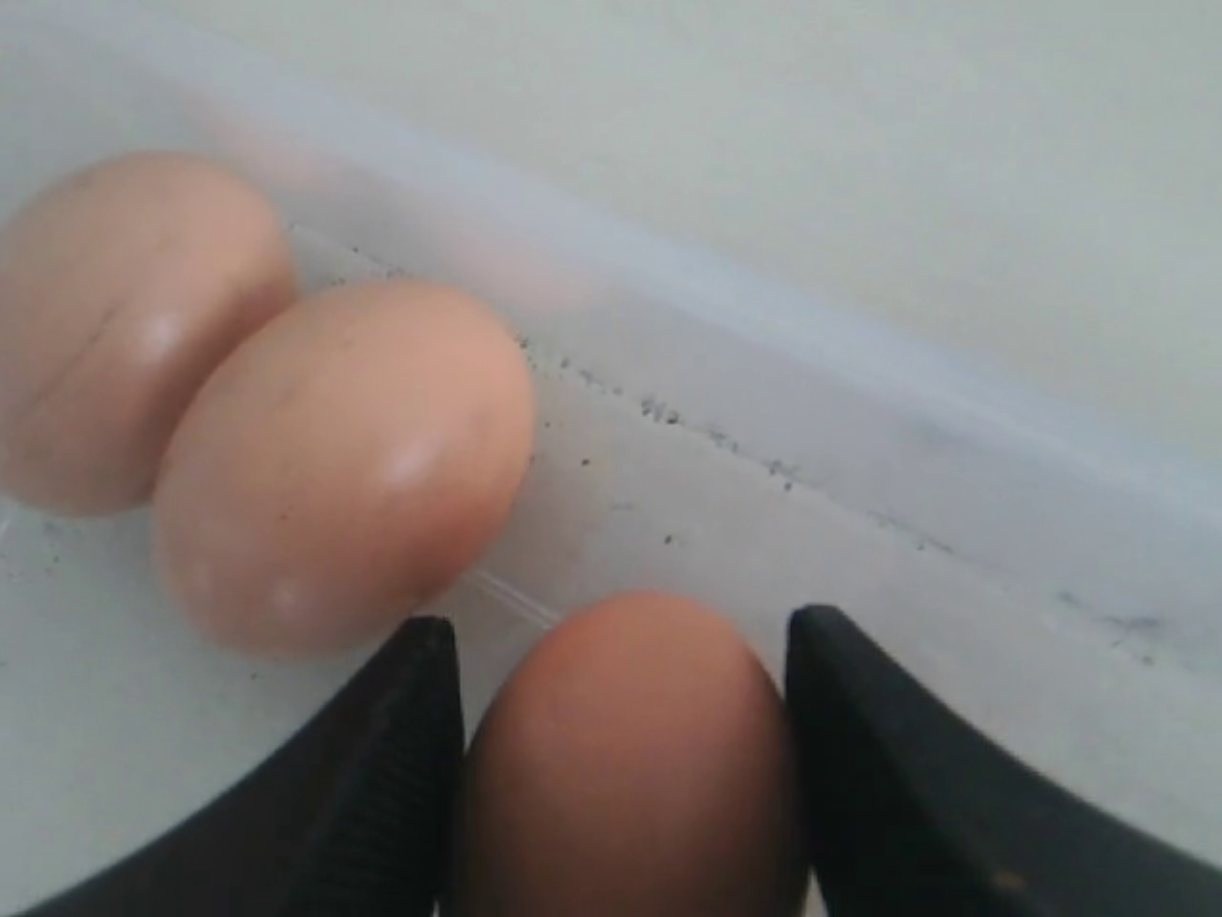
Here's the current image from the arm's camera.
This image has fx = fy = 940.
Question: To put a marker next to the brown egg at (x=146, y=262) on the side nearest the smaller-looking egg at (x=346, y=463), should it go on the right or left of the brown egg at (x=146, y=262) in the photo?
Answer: right

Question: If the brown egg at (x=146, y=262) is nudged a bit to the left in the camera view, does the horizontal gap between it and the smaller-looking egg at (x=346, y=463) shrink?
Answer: no

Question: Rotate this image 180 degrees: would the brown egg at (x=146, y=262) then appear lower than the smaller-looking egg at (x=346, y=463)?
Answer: yes

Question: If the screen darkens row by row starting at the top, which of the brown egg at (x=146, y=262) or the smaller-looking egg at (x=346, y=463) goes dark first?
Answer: the brown egg

